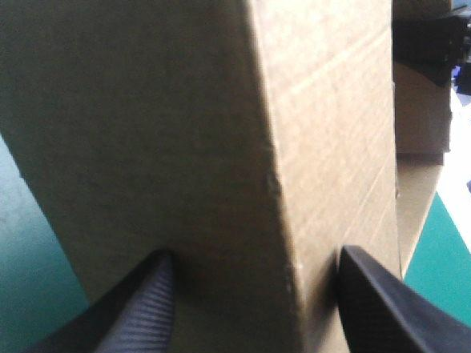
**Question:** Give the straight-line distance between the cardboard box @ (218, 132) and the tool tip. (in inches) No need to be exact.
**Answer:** 2 in

